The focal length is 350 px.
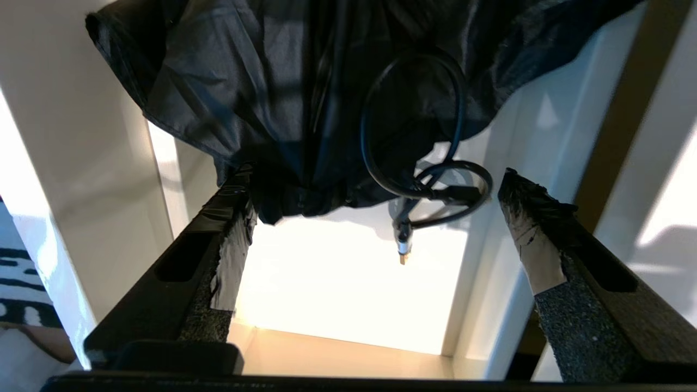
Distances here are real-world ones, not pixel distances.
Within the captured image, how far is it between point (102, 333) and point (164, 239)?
0.457 feet

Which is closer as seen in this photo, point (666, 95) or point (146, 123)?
point (666, 95)

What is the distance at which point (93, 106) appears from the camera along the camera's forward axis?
14.0 centimetres

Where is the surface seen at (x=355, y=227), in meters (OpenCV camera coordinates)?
(0.003, 0.021, 0.253)

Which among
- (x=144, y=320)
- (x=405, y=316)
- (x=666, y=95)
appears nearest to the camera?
(x=144, y=320)

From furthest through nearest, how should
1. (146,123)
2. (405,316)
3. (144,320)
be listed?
(405,316) > (146,123) > (144,320)

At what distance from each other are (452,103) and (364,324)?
0.206 meters

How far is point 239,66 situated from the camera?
0.424ft

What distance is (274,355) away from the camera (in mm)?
293

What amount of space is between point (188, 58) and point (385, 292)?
0.711ft

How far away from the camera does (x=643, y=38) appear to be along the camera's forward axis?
0.105 metres

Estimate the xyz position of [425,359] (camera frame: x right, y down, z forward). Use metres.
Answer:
(0.063, 0.139, 0.300)

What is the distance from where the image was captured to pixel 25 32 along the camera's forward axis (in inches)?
4.46

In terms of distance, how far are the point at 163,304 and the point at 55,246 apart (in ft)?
0.330

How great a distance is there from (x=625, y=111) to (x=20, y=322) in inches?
46.79

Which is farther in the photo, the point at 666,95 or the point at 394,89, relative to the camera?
the point at 394,89

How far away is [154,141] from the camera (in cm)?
17.4

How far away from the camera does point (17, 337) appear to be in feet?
2.770

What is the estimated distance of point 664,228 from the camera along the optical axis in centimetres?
9.4

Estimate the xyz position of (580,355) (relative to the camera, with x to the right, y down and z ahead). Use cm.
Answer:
(5.3, 3.7, 8.1)

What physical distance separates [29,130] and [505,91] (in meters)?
0.191

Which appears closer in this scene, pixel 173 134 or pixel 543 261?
pixel 543 261

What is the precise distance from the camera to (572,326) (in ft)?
0.278
